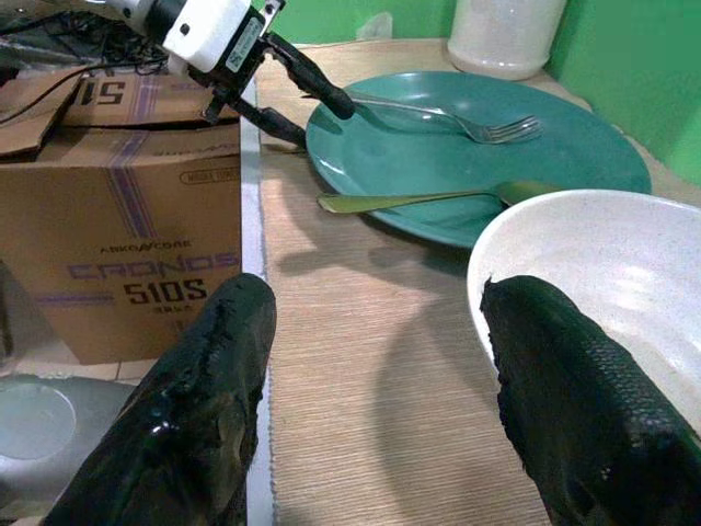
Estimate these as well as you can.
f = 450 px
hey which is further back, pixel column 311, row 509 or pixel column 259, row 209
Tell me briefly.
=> pixel column 259, row 209
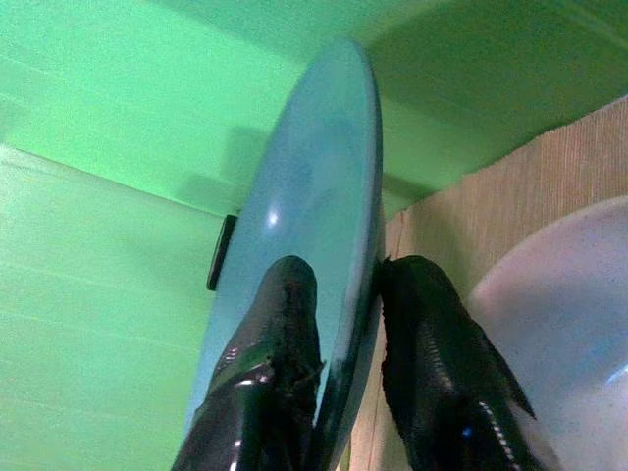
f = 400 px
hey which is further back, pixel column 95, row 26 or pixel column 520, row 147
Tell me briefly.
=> pixel column 520, row 147
